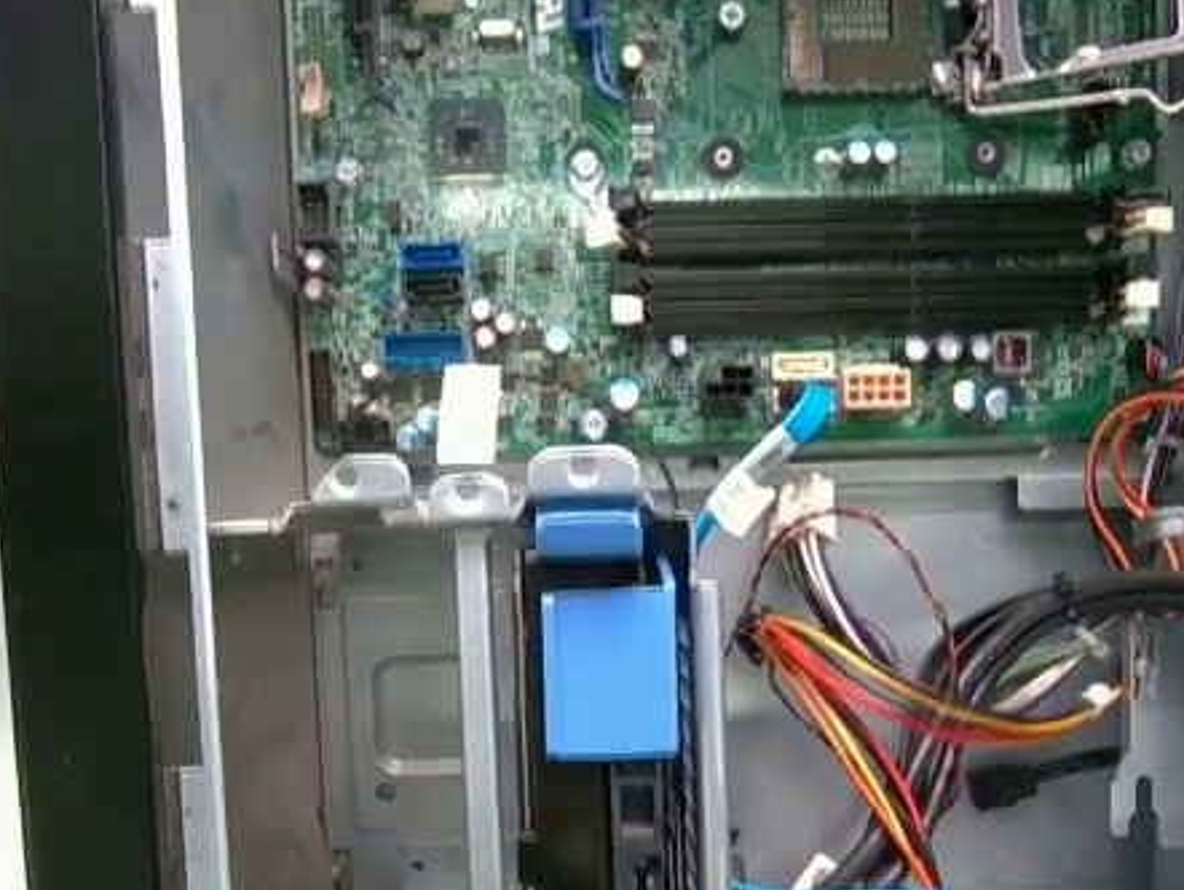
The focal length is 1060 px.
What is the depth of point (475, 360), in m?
0.300
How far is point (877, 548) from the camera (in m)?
0.318
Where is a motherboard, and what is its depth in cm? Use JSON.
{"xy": [668, 188], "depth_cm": 29.9}
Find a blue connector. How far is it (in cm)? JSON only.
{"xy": [424, 349], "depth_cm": 29.7}
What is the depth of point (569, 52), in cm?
29.6
